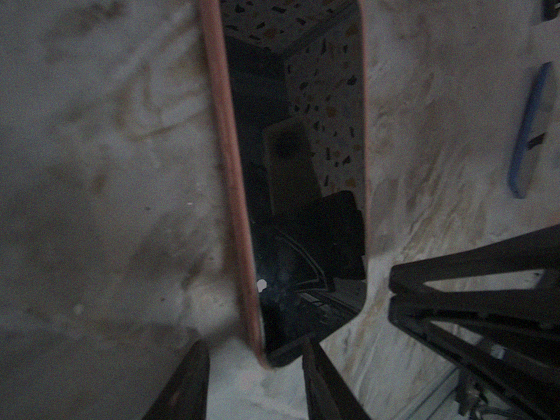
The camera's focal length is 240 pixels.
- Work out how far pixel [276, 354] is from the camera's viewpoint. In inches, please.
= 4.1
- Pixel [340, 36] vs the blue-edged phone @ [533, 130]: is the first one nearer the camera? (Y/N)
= Y
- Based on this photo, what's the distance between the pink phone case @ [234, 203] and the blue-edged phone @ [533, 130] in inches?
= 16.0
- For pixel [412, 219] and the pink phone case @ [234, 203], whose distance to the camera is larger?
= pixel [412, 219]
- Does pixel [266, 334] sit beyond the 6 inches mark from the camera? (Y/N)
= N
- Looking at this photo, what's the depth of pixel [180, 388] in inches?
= 2.5
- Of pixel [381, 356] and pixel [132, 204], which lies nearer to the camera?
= pixel [132, 204]
